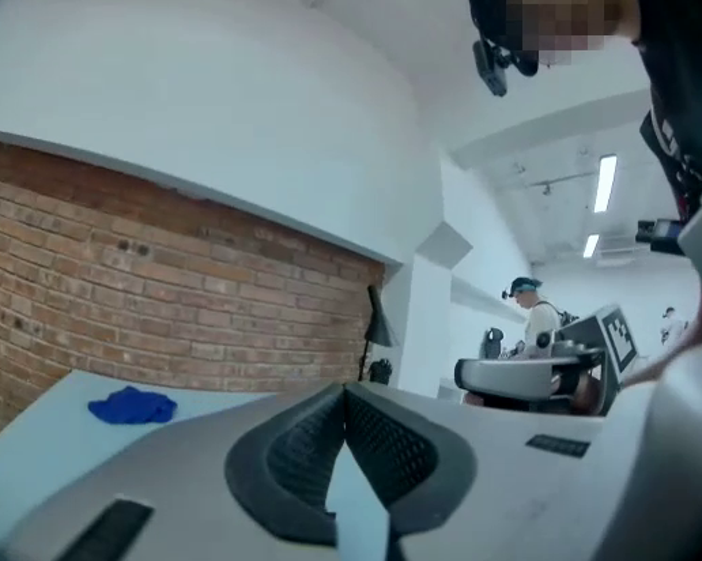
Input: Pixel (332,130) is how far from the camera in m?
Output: About 0.77 meters.
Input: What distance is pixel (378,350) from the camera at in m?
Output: About 1.05 meters.
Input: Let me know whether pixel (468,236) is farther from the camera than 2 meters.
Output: No.
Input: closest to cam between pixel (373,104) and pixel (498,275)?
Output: Pixel (373,104).
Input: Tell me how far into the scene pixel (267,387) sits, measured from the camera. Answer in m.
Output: About 0.71 meters.
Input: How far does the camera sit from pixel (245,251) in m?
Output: About 0.68 meters.
